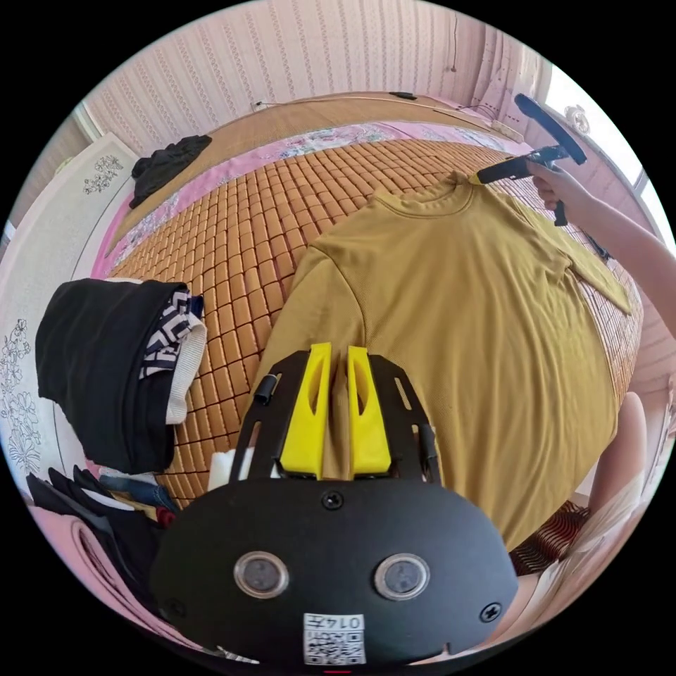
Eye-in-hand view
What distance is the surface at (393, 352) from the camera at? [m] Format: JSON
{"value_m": 0.190}
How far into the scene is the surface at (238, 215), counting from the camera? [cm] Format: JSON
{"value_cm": 27.7}
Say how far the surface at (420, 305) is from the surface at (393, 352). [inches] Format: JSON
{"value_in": 2.4}
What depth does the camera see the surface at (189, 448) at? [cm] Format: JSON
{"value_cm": 18.8}
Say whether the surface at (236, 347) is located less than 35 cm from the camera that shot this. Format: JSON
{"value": true}
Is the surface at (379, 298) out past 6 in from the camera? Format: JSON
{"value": true}
